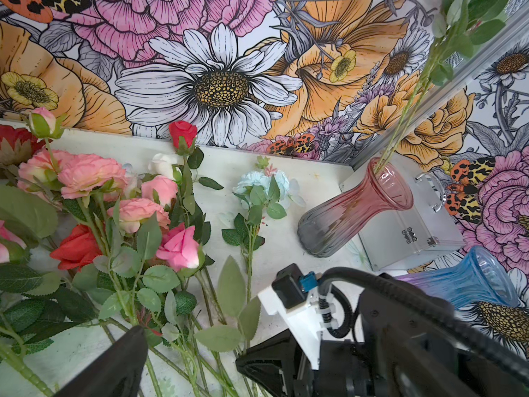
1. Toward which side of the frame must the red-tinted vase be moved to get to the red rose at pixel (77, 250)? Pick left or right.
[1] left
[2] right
[1]
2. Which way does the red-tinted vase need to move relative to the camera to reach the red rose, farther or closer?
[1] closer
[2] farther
[1]
